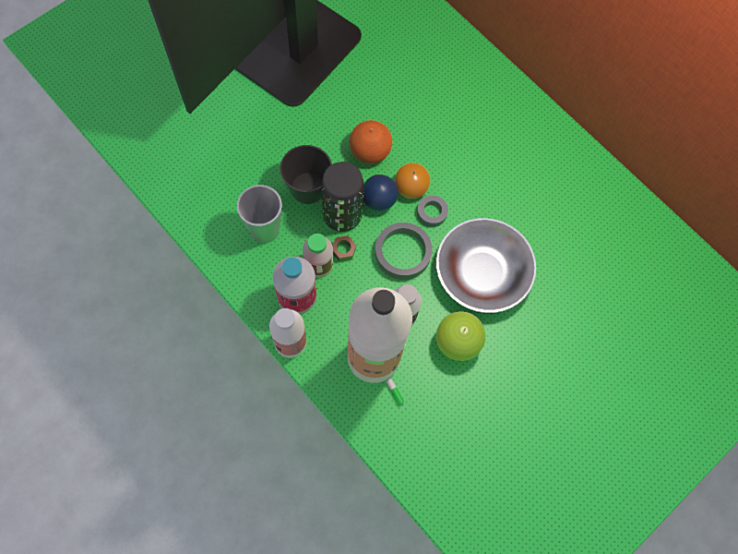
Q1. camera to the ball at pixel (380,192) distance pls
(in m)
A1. Estimated at 1.32 m.

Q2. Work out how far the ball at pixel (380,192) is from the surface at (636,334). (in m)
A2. It comes to 0.50 m.

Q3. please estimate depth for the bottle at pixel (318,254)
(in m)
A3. Close to 1.25 m.

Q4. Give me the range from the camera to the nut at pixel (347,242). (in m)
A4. Around 1.34 m.

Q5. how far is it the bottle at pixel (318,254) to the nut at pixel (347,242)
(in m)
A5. It comes to 0.10 m.

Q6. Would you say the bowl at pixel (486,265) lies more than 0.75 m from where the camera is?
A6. Yes

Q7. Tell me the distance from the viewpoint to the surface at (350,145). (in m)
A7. It's about 1.37 m away.

